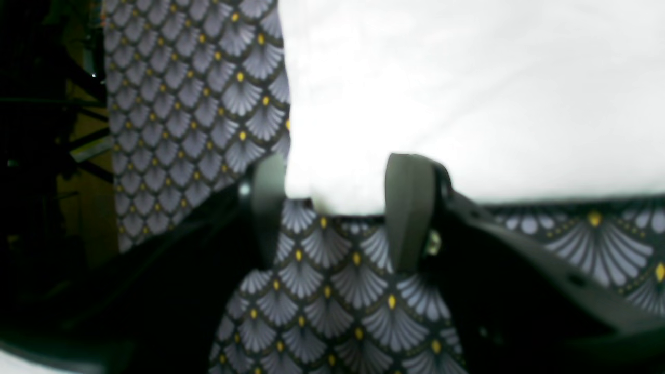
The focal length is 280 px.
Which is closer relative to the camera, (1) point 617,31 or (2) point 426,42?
(1) point 617,31

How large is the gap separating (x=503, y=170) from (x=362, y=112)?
7.0 centimetres

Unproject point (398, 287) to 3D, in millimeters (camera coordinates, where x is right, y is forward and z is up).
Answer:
(30, 139, -48)

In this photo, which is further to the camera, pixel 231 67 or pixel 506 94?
pixel 231 67

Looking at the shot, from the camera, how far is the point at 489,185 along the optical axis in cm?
11.6

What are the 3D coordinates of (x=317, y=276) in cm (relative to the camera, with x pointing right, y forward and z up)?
(-1.2, 16.3, -5.0)

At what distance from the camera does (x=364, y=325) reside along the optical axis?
0.148m

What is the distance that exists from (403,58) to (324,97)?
0.046 m

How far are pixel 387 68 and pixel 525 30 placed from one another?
57mm

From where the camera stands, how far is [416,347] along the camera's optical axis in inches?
5.31

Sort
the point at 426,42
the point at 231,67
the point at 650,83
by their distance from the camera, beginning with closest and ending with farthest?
the point at 650,83 → the point at 426,42 → the point at 231,67

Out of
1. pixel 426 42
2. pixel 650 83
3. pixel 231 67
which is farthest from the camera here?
pixel 231 67

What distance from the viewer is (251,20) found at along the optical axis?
18.6 cm

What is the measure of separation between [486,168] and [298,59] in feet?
0.390

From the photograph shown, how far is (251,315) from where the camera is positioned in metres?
0.190

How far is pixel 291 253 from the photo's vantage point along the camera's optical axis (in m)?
0.172

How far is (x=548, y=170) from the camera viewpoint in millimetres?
107

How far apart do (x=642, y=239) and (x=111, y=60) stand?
42.4 centimetres

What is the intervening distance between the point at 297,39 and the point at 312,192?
0.302 feet

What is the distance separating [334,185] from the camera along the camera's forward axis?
0.150m

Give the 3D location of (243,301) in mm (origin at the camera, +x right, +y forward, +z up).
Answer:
(-65, 194, -77)

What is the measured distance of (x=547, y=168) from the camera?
0.107 meters

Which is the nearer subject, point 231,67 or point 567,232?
point 567,232
